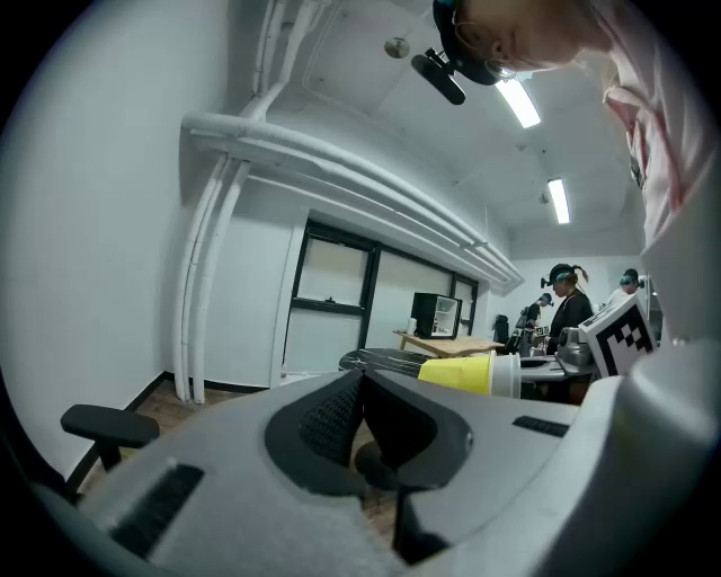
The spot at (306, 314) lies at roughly 70.9 inches from the camera.
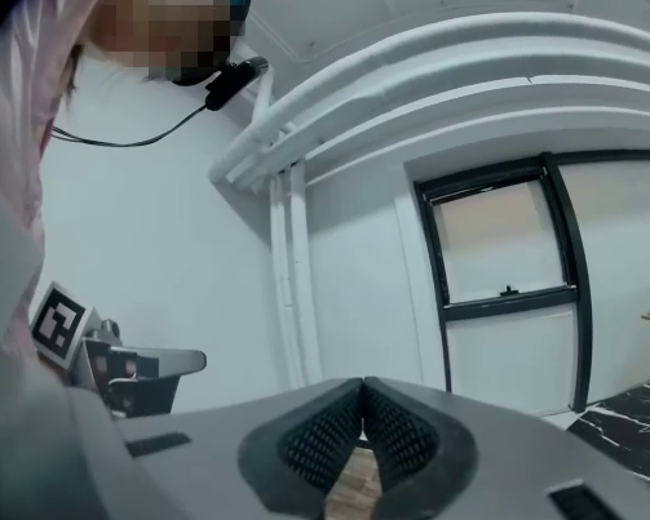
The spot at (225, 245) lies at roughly 51.2 inches from the camera.
